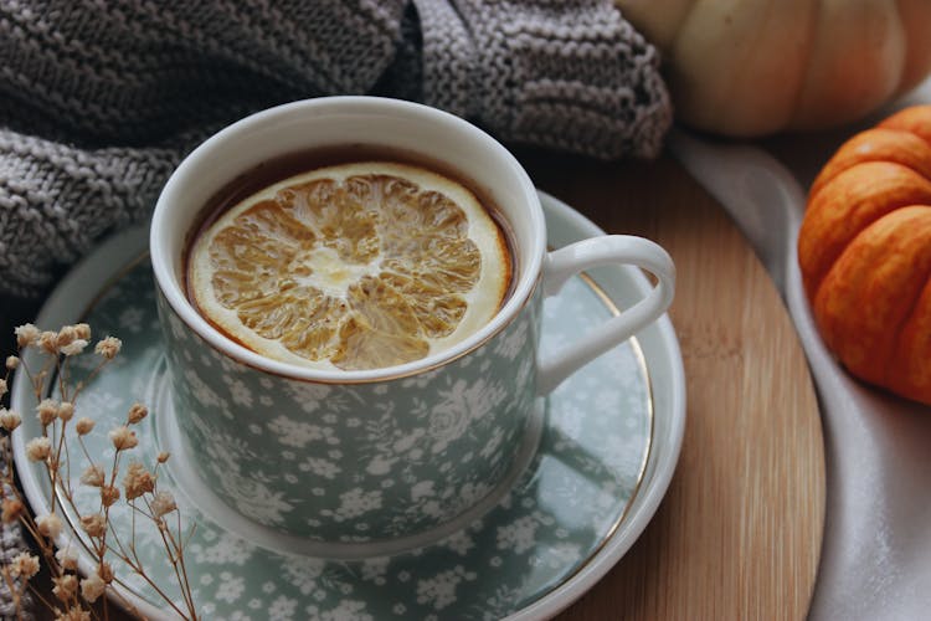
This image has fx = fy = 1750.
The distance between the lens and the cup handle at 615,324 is 39 cm.
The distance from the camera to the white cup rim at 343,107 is 39 cm.
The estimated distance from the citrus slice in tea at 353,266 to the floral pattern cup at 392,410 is 4 cm.
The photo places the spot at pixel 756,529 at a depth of 40 cm.
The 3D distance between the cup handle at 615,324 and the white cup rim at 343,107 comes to 8 cm.
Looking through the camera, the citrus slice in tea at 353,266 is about 37 cm away.
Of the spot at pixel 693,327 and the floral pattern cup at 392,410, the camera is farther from the spot at pixel 693,327.
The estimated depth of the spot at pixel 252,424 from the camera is 36 cm.
